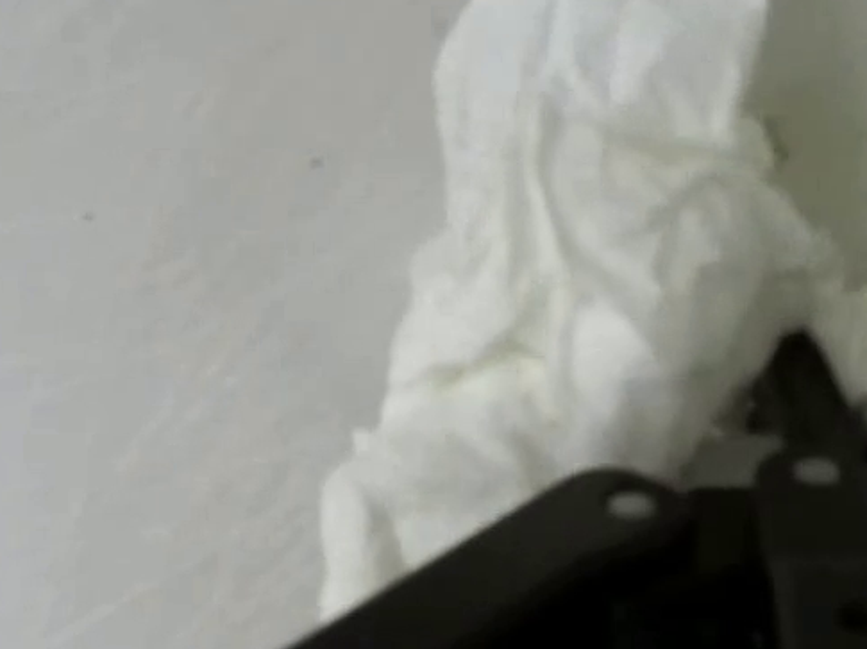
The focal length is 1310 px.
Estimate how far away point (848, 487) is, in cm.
12.5
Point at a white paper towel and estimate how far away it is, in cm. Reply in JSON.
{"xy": [624, 265], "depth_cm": 14.9}
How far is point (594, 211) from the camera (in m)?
0.15
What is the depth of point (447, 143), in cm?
16.1
